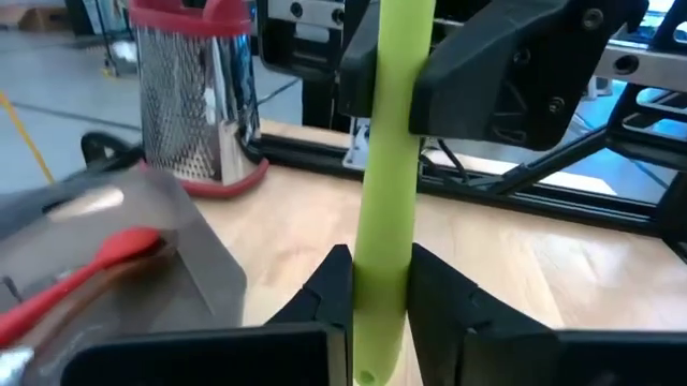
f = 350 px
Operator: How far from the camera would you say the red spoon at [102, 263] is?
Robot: 25.6 cm
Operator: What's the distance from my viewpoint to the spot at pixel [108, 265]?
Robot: 25.9 cm
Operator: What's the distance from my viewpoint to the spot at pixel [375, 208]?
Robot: 8.6 cm
